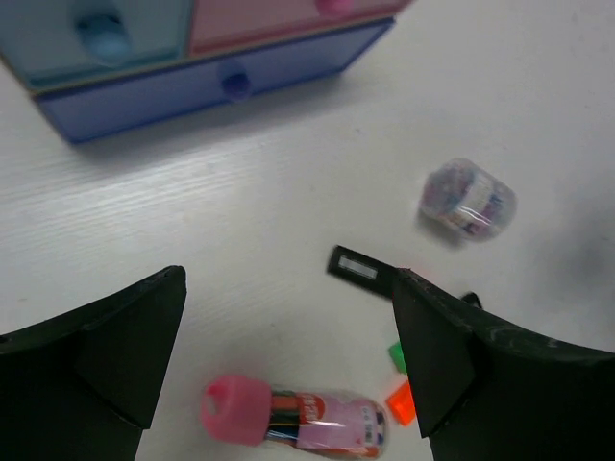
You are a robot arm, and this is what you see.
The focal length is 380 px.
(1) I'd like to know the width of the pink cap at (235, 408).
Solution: 4.5 centimeters or so.
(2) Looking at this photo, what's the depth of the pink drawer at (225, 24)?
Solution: Roughly 18.1 centimeters.
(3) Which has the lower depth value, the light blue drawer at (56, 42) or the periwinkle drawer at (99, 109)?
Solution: The light blue drawer is closer.
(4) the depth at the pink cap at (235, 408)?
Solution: About 24.2 centimeters.
